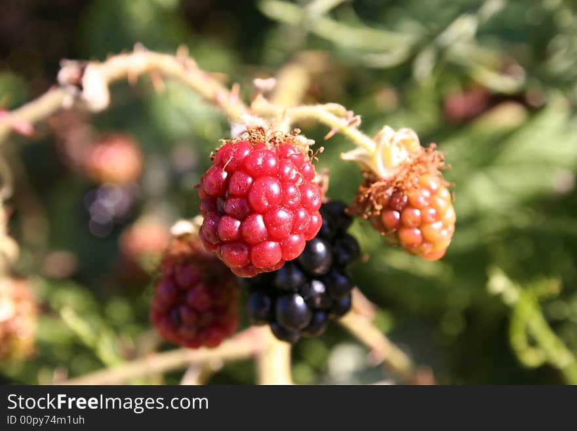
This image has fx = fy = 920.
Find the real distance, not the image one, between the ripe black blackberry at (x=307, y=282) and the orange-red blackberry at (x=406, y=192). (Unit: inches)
0.8 inches
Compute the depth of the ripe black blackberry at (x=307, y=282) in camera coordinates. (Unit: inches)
5.4 inches
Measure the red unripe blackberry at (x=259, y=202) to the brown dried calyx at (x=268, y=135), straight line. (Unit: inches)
0.5 inches
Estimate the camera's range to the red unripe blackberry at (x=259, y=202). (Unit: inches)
4.8 inches
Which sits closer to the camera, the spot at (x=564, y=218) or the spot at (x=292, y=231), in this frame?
the spot at (x=292, y=231)
